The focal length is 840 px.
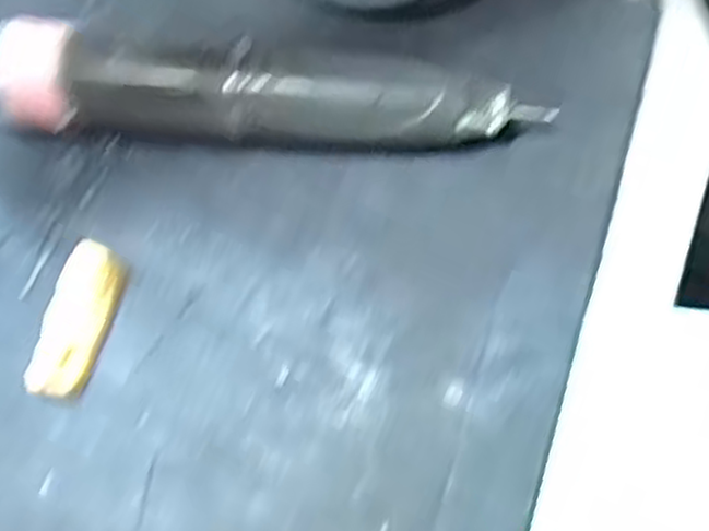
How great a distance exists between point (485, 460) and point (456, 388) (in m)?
0.022

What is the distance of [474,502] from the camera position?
0.746ft

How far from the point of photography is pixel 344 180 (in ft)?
0.819

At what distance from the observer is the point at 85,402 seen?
0.240 metres

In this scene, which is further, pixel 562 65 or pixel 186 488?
pixel 562 65

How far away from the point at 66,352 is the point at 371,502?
0.095 m

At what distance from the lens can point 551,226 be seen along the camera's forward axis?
24.0 cm

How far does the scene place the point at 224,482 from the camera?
0.753 feet

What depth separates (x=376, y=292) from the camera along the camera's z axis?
0.243m

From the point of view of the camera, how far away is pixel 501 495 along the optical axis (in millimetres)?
228

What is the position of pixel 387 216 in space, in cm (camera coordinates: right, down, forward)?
(1.0, -1.4, 24.7)

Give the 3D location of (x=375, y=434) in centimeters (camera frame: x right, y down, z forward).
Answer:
(0.6, 4.8, 23.3)

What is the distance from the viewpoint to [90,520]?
23.0 cm

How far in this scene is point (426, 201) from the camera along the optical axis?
0.246 meters

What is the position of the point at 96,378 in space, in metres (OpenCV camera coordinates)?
(-0.074, 0.033, 0.242)

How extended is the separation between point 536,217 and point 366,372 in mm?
66

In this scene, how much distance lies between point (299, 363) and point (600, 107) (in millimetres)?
117

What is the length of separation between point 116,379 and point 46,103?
0.263ft

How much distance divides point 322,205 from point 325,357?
0.045m

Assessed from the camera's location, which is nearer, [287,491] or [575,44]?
[287,491]
